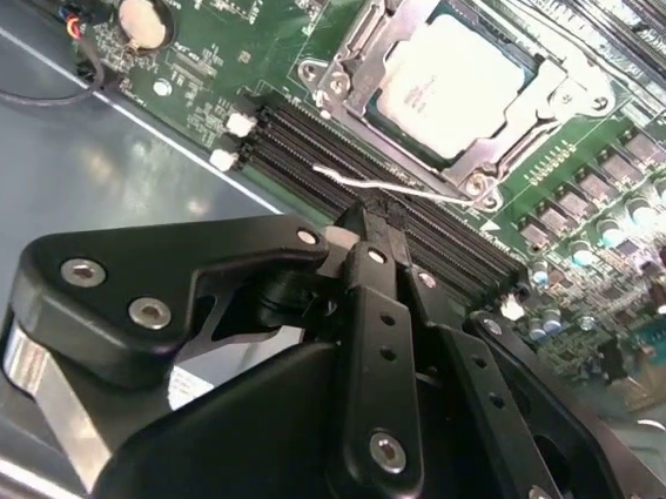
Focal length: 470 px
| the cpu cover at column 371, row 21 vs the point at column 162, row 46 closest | the cpu cover at column 371, row 21 |
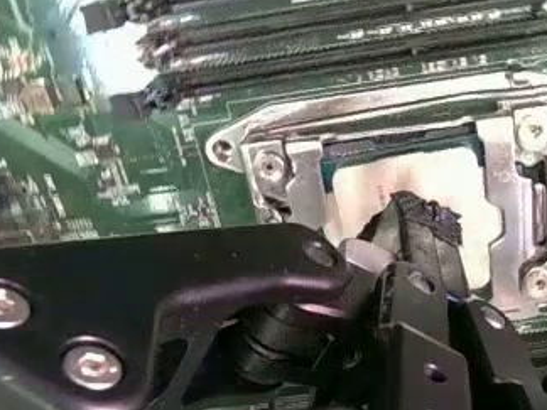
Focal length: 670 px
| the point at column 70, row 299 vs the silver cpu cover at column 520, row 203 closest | the point at column 70, row 299 |
